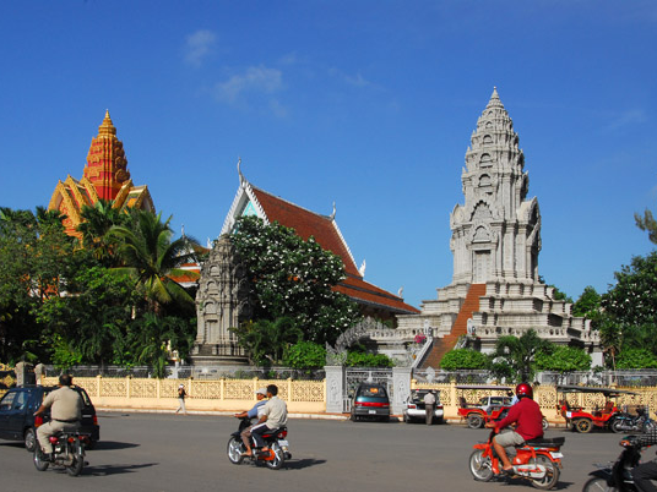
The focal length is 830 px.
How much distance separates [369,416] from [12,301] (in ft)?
63.4

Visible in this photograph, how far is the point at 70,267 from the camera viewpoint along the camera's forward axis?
35294 millimetres

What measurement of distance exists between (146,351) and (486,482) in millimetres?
22175

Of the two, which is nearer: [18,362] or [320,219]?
[18,362]

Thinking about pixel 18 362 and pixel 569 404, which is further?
pixel 18 362

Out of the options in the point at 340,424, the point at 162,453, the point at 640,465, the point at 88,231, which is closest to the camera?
the point at 640,465

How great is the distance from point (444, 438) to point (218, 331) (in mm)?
17815

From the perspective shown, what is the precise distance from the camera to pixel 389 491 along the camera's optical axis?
371 inches

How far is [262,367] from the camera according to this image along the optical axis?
28843 mm

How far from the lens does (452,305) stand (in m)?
45.2

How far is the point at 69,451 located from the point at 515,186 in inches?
1575

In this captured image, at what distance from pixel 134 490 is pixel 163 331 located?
81.5 ft

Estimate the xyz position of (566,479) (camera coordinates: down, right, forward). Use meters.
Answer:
(3.08, 3.14, 10.95)

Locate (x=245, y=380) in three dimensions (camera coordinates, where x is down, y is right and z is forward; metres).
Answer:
(4.55, -2.80, 28.04)

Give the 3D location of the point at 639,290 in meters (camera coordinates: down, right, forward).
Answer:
(2.58, 17.92, 47.88)

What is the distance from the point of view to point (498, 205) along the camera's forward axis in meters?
47.1

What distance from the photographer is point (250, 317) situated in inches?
1404

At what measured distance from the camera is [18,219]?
38800mm

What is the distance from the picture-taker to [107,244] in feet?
129

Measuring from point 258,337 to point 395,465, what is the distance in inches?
782

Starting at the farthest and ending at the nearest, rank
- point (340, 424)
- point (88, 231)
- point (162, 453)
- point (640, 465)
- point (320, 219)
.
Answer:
point (320, 219) → point (88, 231) → point (340, 424) → point (162, 453) → point (640, 465)

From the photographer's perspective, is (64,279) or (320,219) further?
(320,219)

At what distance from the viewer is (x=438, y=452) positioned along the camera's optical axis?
14452 millimetres
